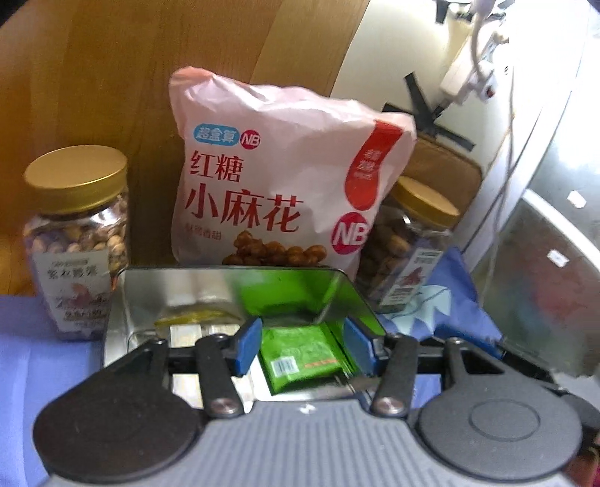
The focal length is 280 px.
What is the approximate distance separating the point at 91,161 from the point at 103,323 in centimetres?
13.2

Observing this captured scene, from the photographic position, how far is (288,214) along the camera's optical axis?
0.22m

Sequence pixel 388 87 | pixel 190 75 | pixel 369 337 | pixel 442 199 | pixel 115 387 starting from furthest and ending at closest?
pixel 442 199, pixel 388 87, pixel 190 75, pixel 369 337, pixel 115 387

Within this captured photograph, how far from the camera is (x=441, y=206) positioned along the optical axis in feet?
0.96

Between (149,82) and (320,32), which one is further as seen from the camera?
(320,32)

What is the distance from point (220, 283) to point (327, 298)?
0.359ft

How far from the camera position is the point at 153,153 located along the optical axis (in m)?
0.21

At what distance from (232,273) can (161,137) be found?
13.5 cm

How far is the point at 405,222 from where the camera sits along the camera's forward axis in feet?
0.96

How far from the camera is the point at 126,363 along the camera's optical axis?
0.233ft

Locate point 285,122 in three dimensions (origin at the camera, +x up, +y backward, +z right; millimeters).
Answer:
(100, -190, -16)

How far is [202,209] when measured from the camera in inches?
8.27

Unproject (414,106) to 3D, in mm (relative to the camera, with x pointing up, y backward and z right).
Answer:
(188, -293, 134)

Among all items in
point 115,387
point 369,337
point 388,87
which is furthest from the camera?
point 388,87

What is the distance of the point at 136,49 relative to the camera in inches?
5.54

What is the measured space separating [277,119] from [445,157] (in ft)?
0.90

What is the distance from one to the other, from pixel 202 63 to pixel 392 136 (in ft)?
0.61

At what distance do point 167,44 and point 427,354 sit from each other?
0.26 metres

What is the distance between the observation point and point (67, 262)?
0.14m

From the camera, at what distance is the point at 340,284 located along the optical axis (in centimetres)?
26.6

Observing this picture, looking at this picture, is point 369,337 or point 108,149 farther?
point 108,149

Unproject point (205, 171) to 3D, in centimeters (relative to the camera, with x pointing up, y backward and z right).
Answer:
(6.5, -19.4, -7.6)

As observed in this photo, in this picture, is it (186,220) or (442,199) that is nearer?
(186,220)
